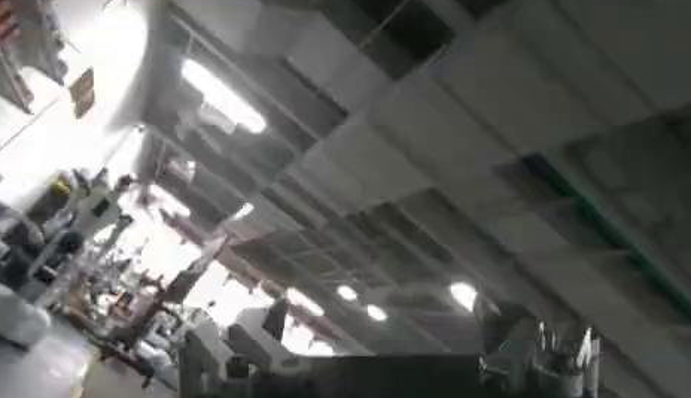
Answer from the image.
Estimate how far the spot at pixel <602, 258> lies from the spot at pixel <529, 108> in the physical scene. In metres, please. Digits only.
2.62

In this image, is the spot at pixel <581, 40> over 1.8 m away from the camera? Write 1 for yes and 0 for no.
1

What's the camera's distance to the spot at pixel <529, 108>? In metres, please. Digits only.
3.38

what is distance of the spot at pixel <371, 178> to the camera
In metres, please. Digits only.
5.77

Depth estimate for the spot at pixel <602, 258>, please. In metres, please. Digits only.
5.13

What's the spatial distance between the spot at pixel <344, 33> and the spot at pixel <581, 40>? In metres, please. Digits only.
2.37

